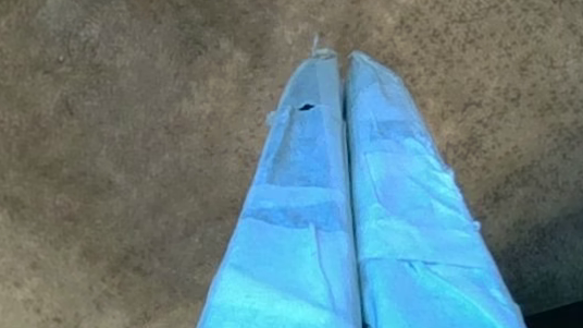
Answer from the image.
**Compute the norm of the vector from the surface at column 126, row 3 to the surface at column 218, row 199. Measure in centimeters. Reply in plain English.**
My estimate is 15.1 centimeters.

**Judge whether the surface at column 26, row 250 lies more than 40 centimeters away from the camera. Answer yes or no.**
Yes.

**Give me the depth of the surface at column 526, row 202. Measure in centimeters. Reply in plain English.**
50.4 centimeters from the camera.

